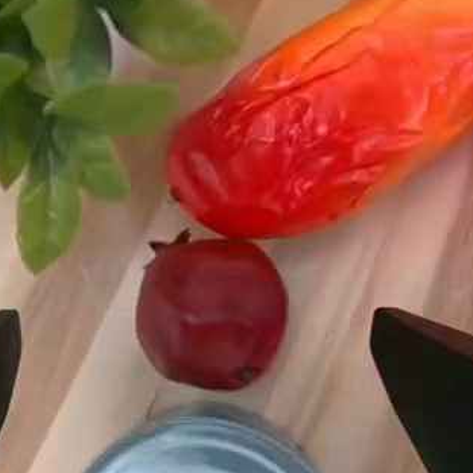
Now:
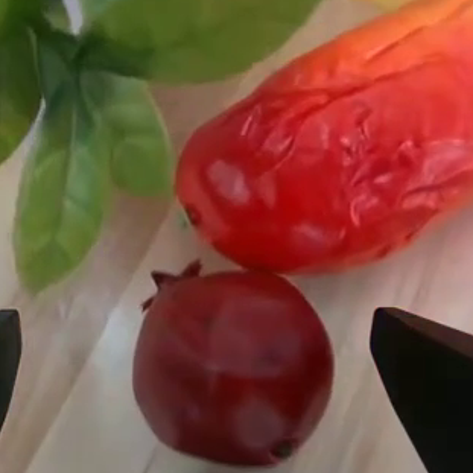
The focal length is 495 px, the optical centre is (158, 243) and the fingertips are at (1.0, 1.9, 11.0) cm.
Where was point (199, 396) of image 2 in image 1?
[179, 339]
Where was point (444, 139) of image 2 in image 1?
[371, 125]
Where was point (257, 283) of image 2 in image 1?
[227, 250]
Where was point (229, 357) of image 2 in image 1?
[199, 309]
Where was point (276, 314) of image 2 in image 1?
[239, 274]
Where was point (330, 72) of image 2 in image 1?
[276, 75]
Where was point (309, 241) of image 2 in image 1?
[267, 213]
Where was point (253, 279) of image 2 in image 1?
[224, 246]
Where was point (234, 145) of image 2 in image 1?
[204, 138]
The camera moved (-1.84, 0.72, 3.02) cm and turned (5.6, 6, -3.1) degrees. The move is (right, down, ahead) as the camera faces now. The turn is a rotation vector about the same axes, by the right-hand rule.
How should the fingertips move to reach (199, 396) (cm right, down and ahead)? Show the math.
Match in image 1: (179, 339)
Lens distortion: small
Without the rotation = (179, 339) rotated by (-5.6, -6, 3.1) degrees = (120, 390)
Disparity in x = 120 - 199 = -79 px
Pixels from centre = 120 - 158 = -38 px
Depth = (focal length * move right - pixels from centre * move ahead) / disparity = (495 * (-1.84) - (-38) * 3.02) / (-79) = (-910.8 - (-114.76)) / (-79) = -796.04 / (-79) = 10.1 cm
Right of the camera = (x - centre x) * depth / focal length = (199 - 158) * 10.1 / 495 = 0.8 cm
Down from the camera = (y - centre y) * depth / focal length = (396 - 243) * 10.1 / 495 = 3.1 cm
From the fingertips = (right, down, depth) - fingertips = (0.8, 3.1, 10.1) - (1.0, 1.9, 11.0) = (-0.2, 1.2, -0.9) cm
Would the fingertips close on that exact spot? yes
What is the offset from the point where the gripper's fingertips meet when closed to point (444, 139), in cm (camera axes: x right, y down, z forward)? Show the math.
Match in image 1: (371, 125)
Lens distortion: small
Without the rotation = (371, 125) rotated by (-5.6, -6, 3.1) degrees = (313, 188)
Disparity in x = 313 - 444 = -131 px
Pixels from centre = 313 - 158 = 155 px
Depth = (focal length * move right - pixels from centre * move ahead) / disparity = (495 * (-1.84) - 155 * 3.02) / (-131) = (-910.8 - 468.1) / (-131) = -1378.9 / (-131) = 10.5 cm
Right of the camera = (x - centre x) * depth / focal length = (444 - 158) * 10.5 / 495 = 6.1 cm
Down from the camera = (y - centre y) * depth / focal length = (139 - 243) * 10.5 / 495 = -2.2 cm
From the fingertips = (right, down, depth) - fingertips = (6.1, -2.2, 10.5) - (1.0, 1.9, 11.0) = (5.1, -4.1, -0.5) cm
Would the fingertips close on that exact spot? no
